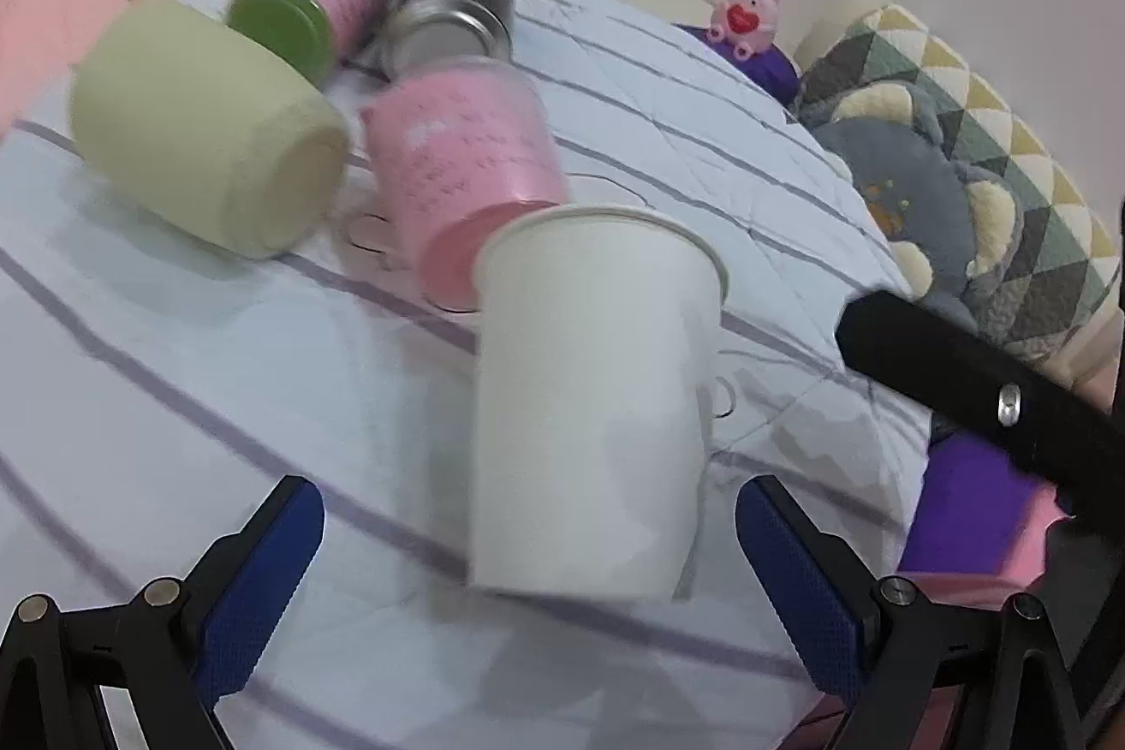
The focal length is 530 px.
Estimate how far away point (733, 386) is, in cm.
18.7
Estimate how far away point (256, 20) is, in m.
0.190
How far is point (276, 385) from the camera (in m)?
0.149
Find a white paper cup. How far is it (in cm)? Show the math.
Pixel: (602, 304)
Edge pixels: (478, 394), (709, 407)
Size in the image = √((709 - 478)² + (407 - 394)²) = 231 px
True size ≈ 5.4 cm
Depth = focal length · true size / size in the image = 530 · 5.4 / 231 = 12.4 cm
